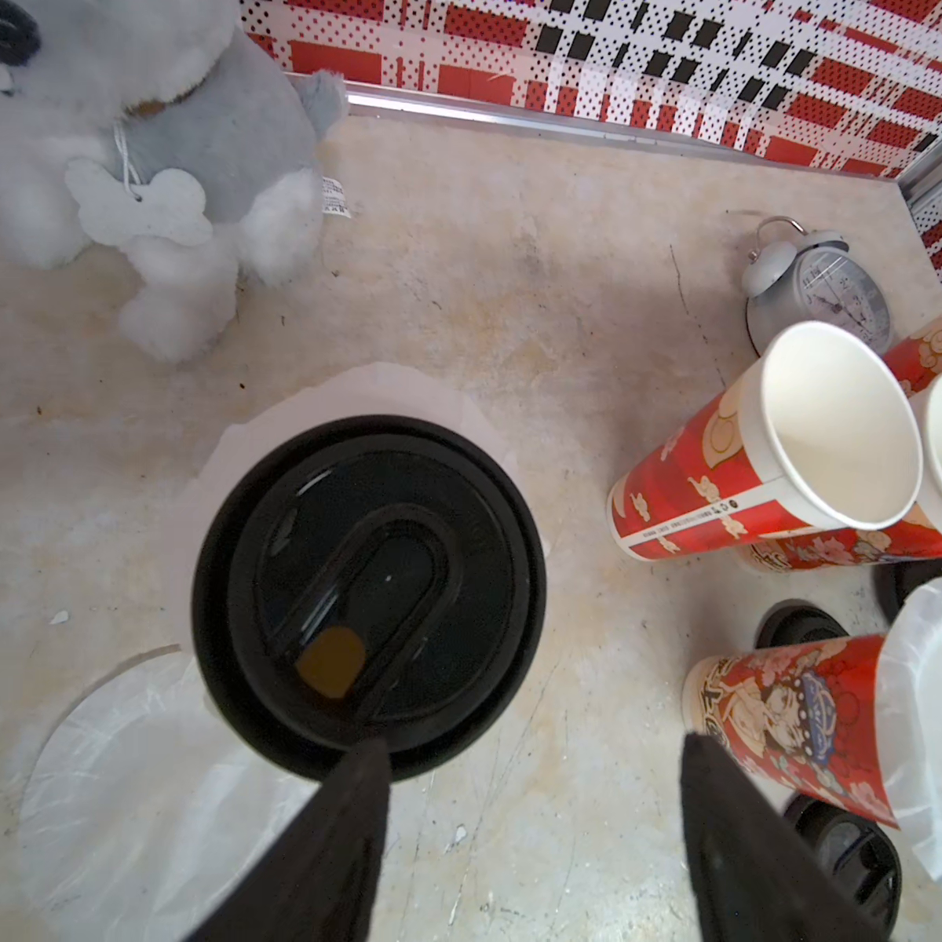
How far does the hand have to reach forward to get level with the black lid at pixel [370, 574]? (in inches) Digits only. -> 1.7
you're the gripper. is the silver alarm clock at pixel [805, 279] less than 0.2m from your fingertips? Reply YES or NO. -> NO
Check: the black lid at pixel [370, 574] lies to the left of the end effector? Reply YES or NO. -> YES
